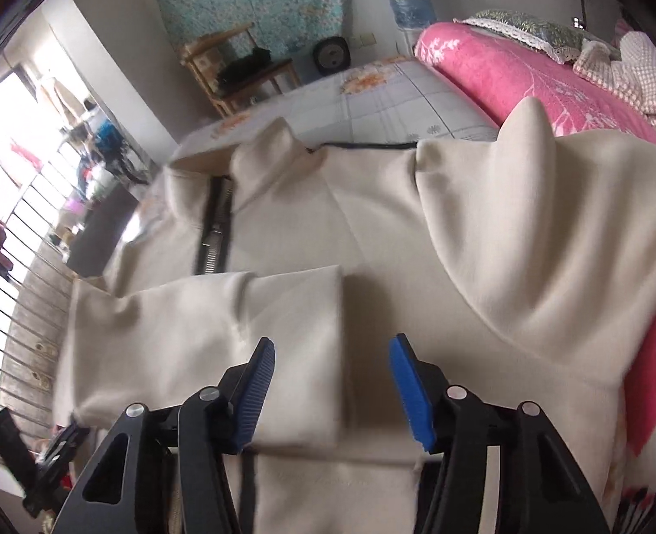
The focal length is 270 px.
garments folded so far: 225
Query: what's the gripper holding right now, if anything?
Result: nothing in its jaws
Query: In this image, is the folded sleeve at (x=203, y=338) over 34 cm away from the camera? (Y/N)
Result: N
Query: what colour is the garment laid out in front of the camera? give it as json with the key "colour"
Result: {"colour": "beige"}
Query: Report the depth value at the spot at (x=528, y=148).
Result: 10.8 cm
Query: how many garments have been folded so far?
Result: 225 garments have been folded so far.
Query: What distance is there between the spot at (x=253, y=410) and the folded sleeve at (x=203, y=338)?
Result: 11.8 cm
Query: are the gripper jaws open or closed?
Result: open
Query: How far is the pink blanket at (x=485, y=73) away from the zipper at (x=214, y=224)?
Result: 40.4 cm
